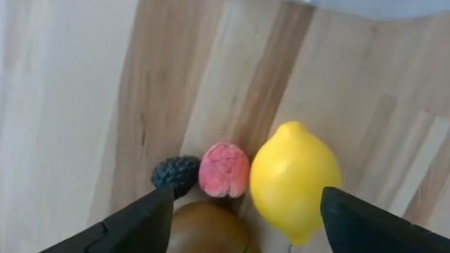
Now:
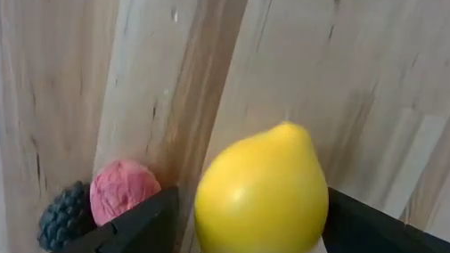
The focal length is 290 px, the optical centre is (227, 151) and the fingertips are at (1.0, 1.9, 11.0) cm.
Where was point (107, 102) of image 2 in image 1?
[200, 92]
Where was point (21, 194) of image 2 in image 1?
[128, 159]
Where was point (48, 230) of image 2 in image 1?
[157, 184]
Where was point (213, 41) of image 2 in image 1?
[282, 53]
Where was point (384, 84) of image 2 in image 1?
[404, 92]
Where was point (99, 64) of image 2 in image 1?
[199, 64]
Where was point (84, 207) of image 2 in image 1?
[187, 172]
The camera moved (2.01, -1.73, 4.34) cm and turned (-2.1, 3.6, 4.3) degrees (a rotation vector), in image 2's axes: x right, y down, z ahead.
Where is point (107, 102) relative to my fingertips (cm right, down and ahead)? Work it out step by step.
In image 1: (200, 92)
Lens distortion: small
Corrected for the turn = (200, 92) rotated by (2.1, -3.6, -4.3) degrees = (176, 83)
Parallax in x = 176 − 107 = 69 px
Pixels from centre = 176 − 227 = -51 px
Depth = (focal length × move right − pixels from centre × move ahead) / parallax = (290 × 2.01 − (-51) × 4.34) / 69 = (582.9 − (-221.34)) / 69 = 804.24 / 69 = 11.7 cm
Right of the camera = (x − centre x) × depth / focal length = (107 − 227) × 11.7 / 290 = -4.8 cm
Down from the camera = (y − centre y) × depth / focal length = (102 − 151) × 11.7 / 290 = -2.0 cm
From the fingertips = (right, down, depth) − fingertips = (-4.8, -2.0, 11.7) − (1.0, 1.9, 11.0) = (-5.8, -3.9, 0.7) cm
Between the fingers? no
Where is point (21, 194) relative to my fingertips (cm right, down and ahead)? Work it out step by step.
In image 1: (128, 159)
Lens distortion: small
Corrected for the turn = (128, 159) rotated by (2.1, -3.6, -4.3) degrees = (108, 157)
Parallax in x = 108 − 21 = 87 px
Pixels from centre = 108 − 227 = -119 px
Depth = (focal length × move right − pixels from centre × move ahead) / parallax = (290 × 2.01 − (-119) × 4.34) / 87 = (582.9 − (-516.46)) / 87 = 1099.36 / 87 = 12.6 cm
Right of the camera ≈ -9.1 cm
Down from the camera ≈ 1.9 cm
From the fingertips = (right, down, depth) − fingertips = (-9.1, 1.9, 12.6) − (1.0, 1.9, 11.0) = (-10.1, 0.0, 1.6) cm
Between the fingers? no
